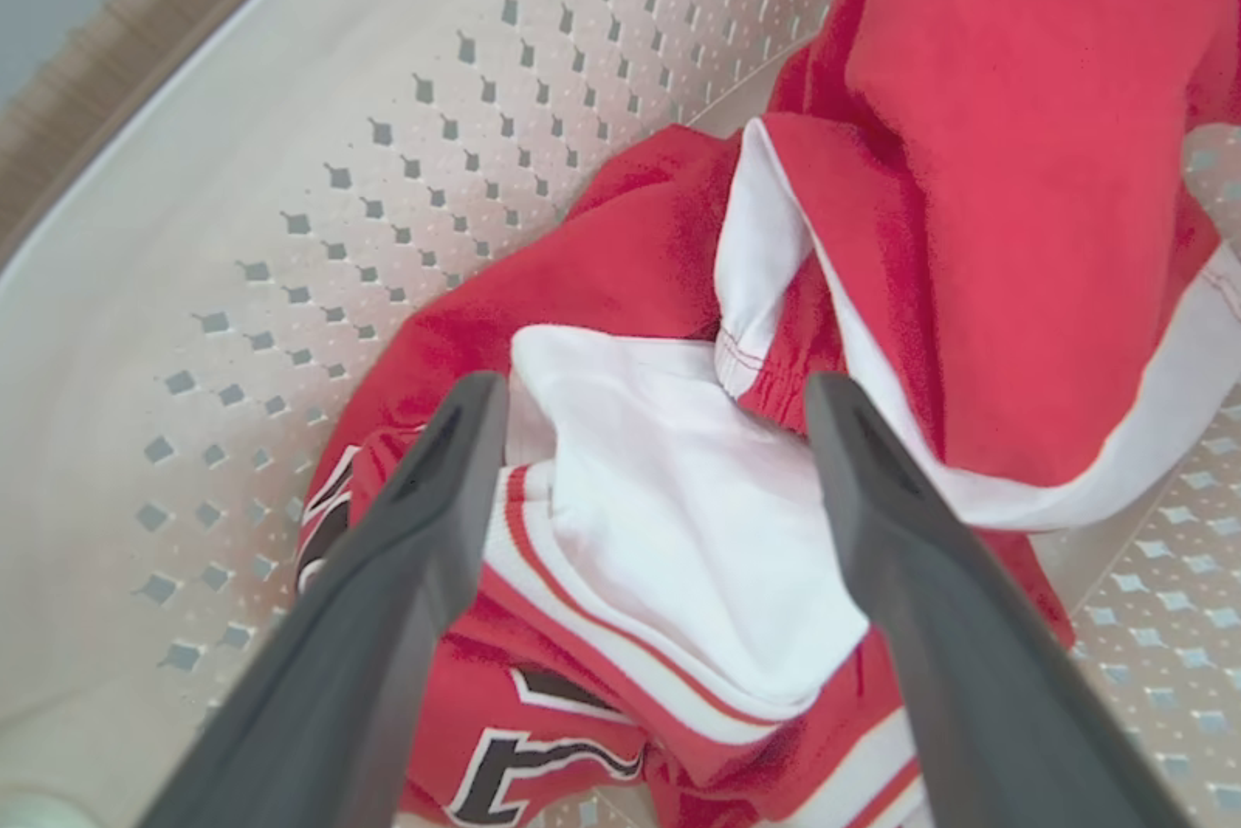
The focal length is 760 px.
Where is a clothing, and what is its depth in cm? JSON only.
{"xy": [941, 236], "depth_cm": 15.1}
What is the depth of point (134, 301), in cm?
14.4
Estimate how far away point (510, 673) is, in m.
0.165
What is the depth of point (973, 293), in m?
0.153
